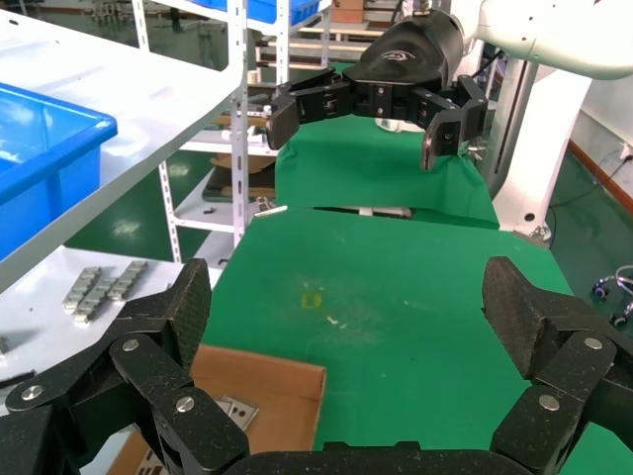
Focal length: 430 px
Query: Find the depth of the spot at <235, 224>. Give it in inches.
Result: The camera is 34.2 in from the spot at <235, 224>.
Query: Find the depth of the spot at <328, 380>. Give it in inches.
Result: The camera is 21.9 in from the spot at <328, 380>.
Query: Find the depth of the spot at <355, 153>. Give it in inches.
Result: The camera is 53.3 in from the spot at <355, 153>.
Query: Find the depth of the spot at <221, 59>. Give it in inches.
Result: The camera is 166.5 in from the spot at <221, 59>.
